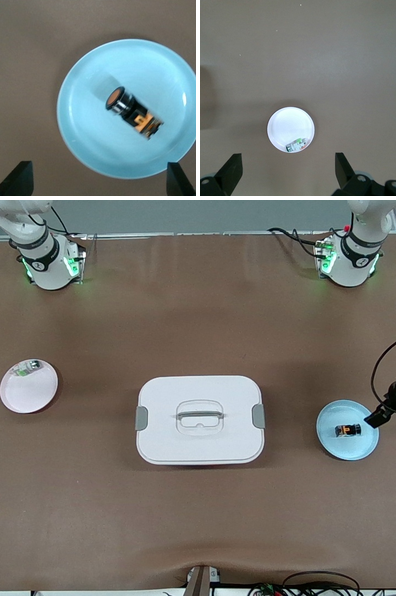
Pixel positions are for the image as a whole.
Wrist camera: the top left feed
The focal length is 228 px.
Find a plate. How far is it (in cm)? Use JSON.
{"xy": [94, 138], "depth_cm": 31.1}
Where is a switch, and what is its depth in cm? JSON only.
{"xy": [133, 112], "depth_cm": 27.3}
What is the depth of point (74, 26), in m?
0.285
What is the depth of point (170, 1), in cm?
27.8
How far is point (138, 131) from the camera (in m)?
0.281
